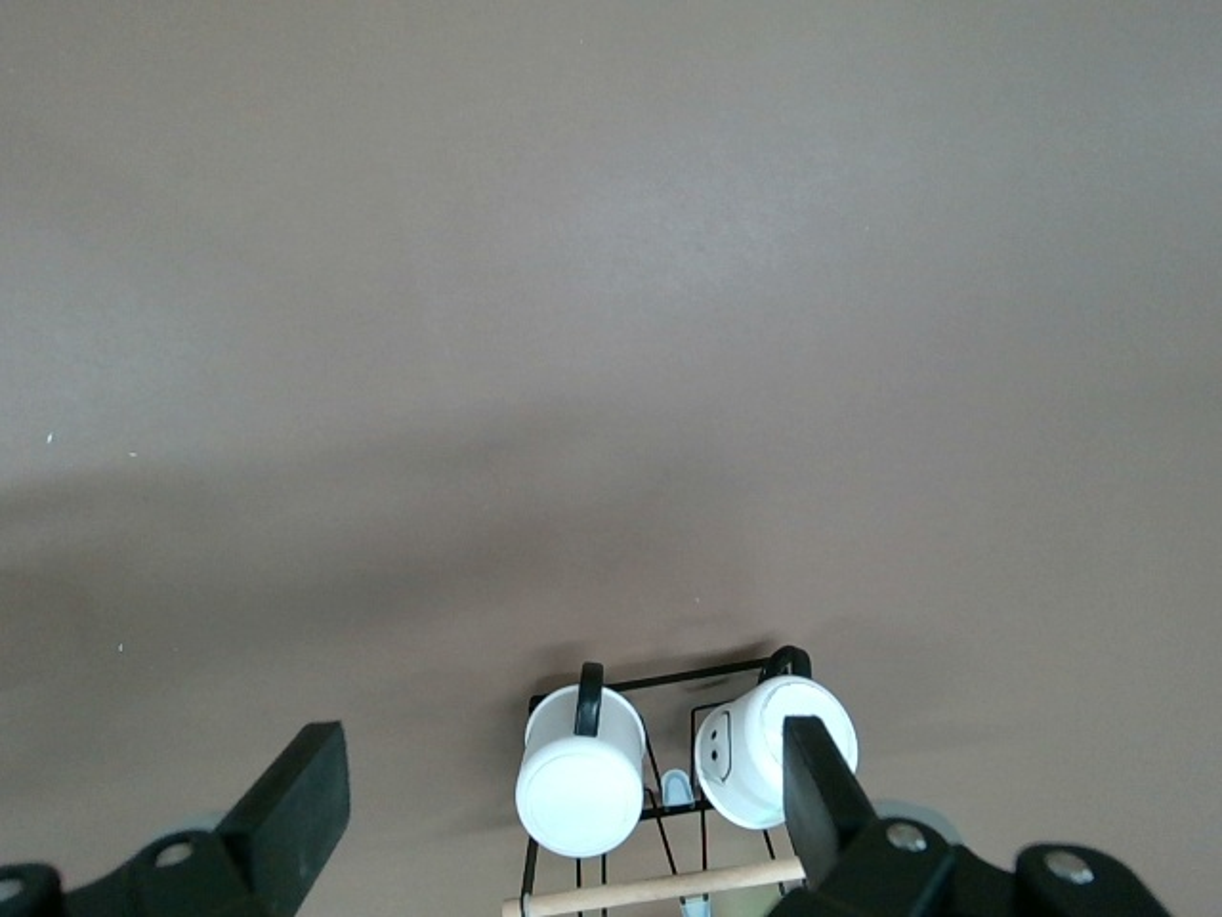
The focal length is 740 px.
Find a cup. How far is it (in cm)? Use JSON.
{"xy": [579, 778], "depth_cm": 49.2}
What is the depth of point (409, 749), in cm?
64.6
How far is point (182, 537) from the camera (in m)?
0.608
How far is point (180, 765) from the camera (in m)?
0.647
